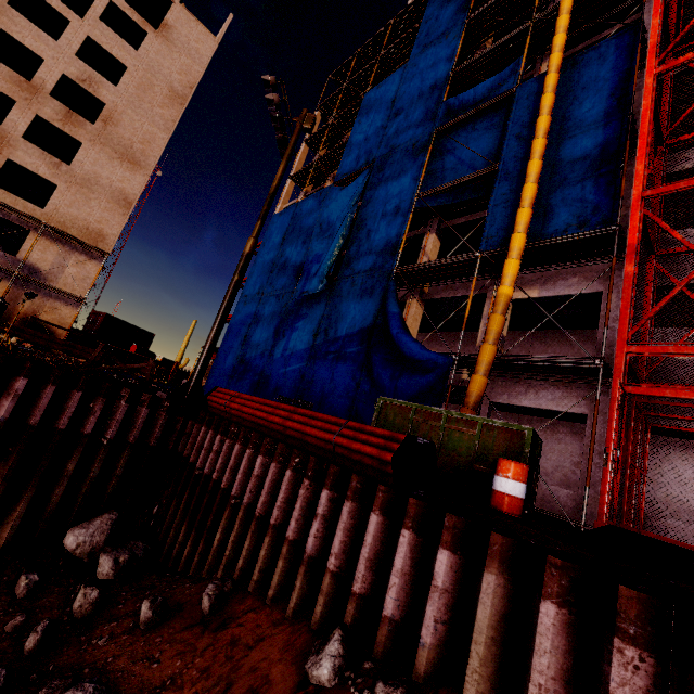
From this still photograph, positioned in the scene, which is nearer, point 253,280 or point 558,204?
point 558,204

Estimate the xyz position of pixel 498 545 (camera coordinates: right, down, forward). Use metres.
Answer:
(1.44, 1.90, 3.31)

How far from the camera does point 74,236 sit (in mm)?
25312

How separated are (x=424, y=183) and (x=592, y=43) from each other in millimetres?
8990

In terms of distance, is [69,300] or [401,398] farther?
[69,300]

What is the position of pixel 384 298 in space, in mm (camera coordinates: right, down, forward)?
(1617, -2086, 15000)

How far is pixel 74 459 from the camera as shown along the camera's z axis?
315 inches

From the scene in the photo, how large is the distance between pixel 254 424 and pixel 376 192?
1564 centimetres

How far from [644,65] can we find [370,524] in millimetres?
18176

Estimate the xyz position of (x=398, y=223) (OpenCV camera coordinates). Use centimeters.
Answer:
(246, -587, 1656)

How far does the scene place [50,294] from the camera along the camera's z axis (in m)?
25.8

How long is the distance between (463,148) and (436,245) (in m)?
4.45

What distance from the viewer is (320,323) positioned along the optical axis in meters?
18.0

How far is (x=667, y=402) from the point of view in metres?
6.84

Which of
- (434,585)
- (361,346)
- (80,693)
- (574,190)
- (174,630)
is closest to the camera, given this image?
(434,585)

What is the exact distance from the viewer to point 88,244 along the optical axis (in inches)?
1034

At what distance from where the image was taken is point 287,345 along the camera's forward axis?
1950 centimetres

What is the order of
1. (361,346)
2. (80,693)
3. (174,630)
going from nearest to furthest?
(80,693) < (174,630) < (361,346)

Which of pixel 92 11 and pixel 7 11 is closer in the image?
pixel 7 11

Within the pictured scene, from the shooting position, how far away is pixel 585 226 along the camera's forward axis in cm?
1020

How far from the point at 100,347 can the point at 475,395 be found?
10349mm

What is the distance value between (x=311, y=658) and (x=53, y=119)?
36769mm

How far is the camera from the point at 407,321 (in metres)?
16.2
